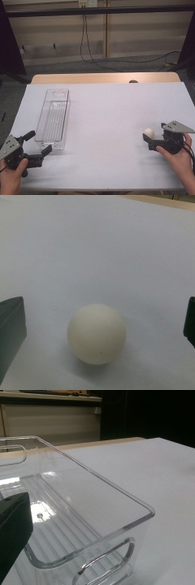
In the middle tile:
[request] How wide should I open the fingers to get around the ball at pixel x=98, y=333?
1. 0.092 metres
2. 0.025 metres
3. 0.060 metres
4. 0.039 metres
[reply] 4
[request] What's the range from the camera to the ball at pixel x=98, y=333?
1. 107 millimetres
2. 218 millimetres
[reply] 1
